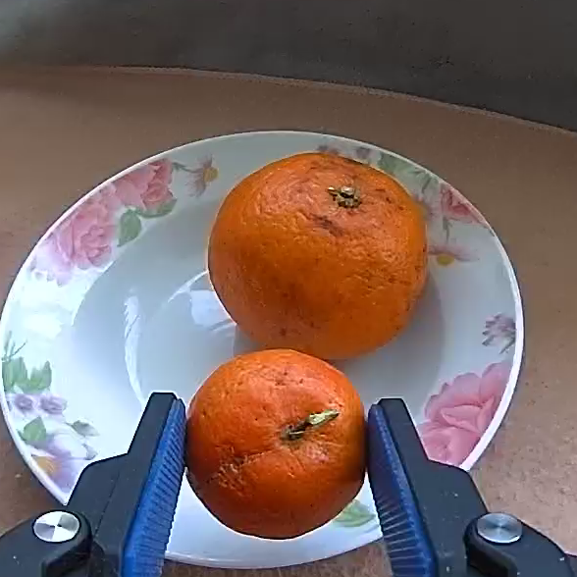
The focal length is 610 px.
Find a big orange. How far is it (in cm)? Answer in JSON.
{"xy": [317, 257], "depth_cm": 18.2}
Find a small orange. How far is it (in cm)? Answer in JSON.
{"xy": [274, 435], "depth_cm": 11.0}
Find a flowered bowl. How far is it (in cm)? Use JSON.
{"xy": [110, 315], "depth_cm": 22.7}
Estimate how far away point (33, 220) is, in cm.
28.5
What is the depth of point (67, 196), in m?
0.29
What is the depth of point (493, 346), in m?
0.18
